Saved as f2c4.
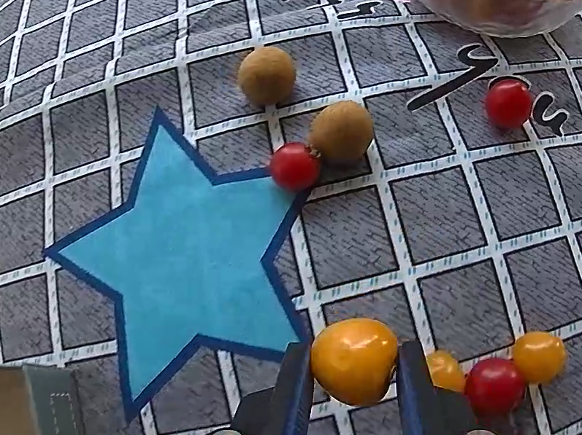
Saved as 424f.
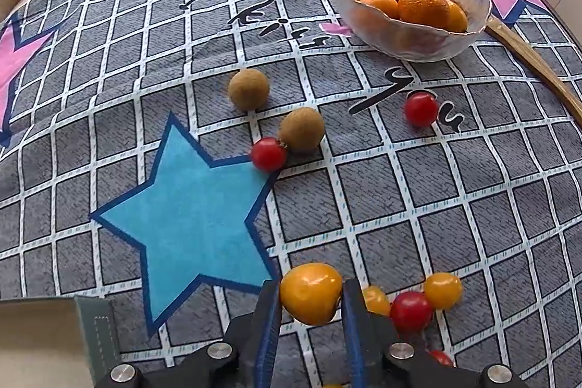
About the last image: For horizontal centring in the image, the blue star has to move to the right.
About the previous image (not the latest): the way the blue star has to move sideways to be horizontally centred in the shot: right.
